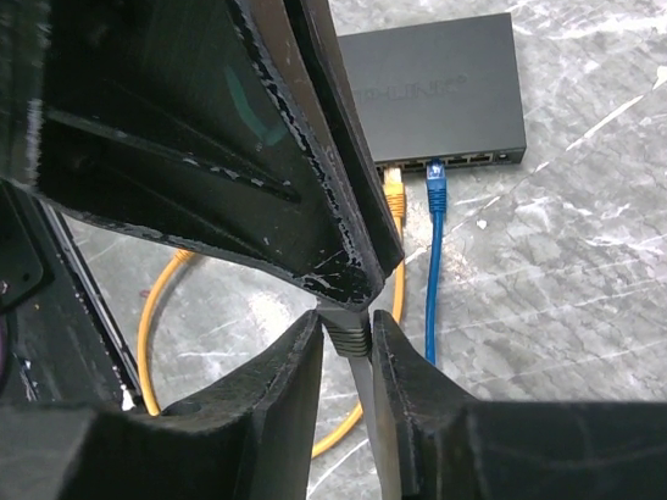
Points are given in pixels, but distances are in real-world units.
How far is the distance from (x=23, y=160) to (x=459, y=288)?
0.260 m

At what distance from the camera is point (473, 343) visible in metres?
0.299

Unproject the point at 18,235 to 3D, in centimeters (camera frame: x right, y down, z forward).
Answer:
(-24.4, -1.1, 38.6)

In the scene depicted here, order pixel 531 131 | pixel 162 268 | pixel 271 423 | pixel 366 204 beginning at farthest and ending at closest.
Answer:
pixel 162 268 → pixel 531 131 → pixel 366 204 → pixel 271 423

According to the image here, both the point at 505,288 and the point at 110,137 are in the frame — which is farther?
the point at 505,288

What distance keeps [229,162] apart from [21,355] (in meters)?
0.351

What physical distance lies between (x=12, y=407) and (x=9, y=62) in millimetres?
70

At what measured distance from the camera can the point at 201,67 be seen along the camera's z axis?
92 mm

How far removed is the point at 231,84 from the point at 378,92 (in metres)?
0.250

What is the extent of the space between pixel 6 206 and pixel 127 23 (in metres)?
0.376

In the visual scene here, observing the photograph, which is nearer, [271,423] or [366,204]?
[271,423]

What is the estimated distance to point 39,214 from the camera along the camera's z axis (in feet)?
1.281

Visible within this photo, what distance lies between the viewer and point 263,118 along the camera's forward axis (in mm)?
96

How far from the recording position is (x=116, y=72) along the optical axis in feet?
0.314

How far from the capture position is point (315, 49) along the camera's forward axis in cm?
9.7

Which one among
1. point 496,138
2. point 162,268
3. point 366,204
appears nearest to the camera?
point 366,204

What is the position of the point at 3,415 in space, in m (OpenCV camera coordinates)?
(-0.024, 0.012, 0.035)

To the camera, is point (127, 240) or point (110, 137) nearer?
point (110, 137)

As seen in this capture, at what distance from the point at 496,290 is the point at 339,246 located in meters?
0.219

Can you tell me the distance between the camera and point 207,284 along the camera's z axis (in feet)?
1.150

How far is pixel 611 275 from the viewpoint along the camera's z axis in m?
0.290

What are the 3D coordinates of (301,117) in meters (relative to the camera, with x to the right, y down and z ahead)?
(-0.006, -0.025, 0.091)

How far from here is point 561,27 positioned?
1.098 feet
